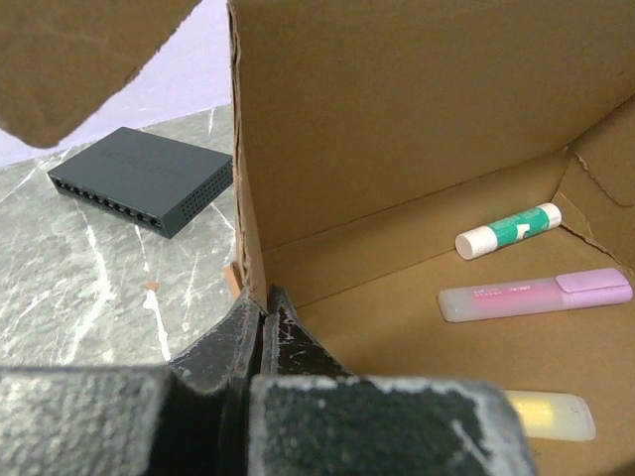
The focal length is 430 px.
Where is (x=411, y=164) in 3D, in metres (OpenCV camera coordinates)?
(0.046, -0.037, 0.217)

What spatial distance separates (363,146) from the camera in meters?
0.180

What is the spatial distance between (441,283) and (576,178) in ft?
0.407

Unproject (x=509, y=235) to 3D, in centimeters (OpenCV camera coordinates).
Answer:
(13.7, -0.2, 31.7)

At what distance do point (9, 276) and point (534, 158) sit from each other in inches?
16.14

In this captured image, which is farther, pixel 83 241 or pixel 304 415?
pixel 83 241

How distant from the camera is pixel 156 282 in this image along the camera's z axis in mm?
322

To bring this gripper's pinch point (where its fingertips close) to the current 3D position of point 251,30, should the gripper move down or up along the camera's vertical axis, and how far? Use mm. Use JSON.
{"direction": "up", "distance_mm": 70}

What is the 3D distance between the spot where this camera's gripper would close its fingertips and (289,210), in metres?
0.063

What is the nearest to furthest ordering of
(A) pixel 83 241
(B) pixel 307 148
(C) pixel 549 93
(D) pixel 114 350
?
(B) pixel 307 148 → (C) pixel 549 93 → (D) pixel 114 350 → (A) pixel 83 241

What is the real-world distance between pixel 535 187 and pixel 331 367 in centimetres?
29.2

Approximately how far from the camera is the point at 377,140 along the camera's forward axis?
0.180 metres

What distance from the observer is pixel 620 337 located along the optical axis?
0.887ft

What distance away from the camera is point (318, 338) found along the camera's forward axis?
0.275 meters

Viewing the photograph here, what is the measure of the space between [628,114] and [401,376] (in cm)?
20.5

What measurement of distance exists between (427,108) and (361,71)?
0.154 feet

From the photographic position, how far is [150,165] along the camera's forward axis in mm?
400

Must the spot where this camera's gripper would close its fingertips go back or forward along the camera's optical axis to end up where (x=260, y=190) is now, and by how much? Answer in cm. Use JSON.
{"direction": "forward", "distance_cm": 2.6}

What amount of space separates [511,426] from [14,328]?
1.168 ft

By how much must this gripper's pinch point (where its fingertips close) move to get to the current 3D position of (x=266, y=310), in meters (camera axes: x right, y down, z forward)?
(0.003, 0.001, -0.035)

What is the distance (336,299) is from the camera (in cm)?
29.5

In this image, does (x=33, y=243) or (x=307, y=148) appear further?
(x=33, y=243)

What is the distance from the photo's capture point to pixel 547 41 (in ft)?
0.552

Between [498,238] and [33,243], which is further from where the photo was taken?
[33,243]

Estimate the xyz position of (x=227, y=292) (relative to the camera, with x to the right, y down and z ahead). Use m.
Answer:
(-0.067, 0.040, 0.313)

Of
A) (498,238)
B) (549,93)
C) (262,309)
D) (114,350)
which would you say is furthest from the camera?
(498,238)

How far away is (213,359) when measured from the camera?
0.080 meters
